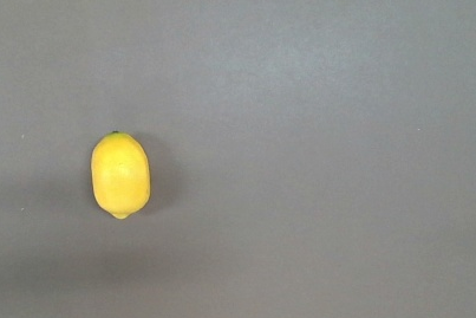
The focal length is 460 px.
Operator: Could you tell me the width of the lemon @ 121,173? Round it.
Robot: Approx. 6 centimeters.
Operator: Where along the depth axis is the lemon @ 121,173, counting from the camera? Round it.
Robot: Approx. 46 centimeters.
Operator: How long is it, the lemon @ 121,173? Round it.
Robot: Approx. 9 centimeters.
